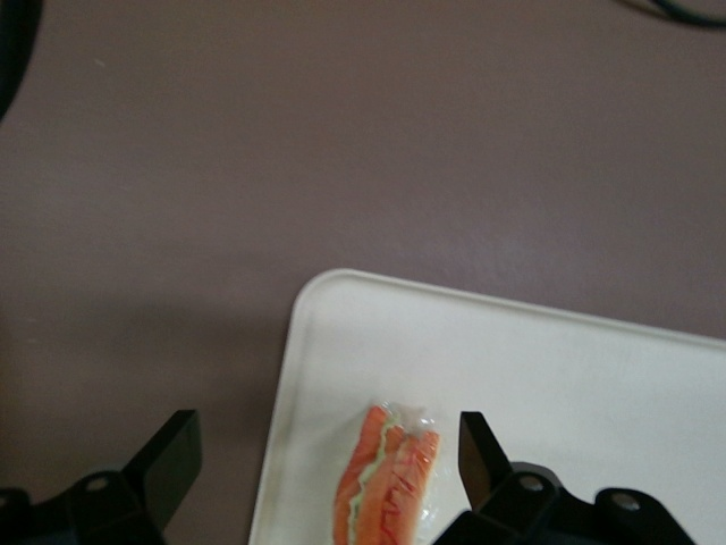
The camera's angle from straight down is 3 deg.
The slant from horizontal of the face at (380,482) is 69 deg.
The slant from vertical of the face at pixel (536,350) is 89 deg.
